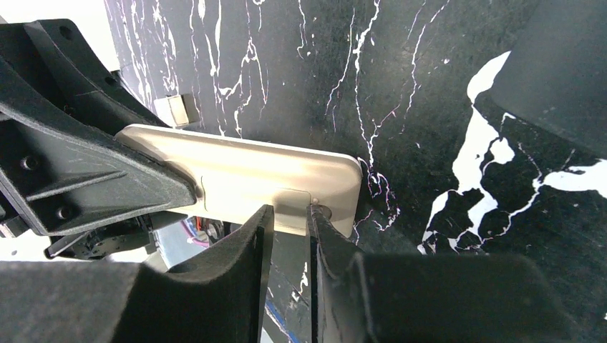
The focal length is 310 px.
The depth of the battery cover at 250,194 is 153 mm.
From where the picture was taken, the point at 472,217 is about 118 mm away.
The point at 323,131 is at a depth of 169 mm.
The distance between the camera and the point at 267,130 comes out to 214 mm.
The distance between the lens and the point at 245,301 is 92 mm.
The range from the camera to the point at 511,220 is 107 mm.
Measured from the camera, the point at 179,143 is 152 mm away.
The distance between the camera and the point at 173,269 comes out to 74 mm.
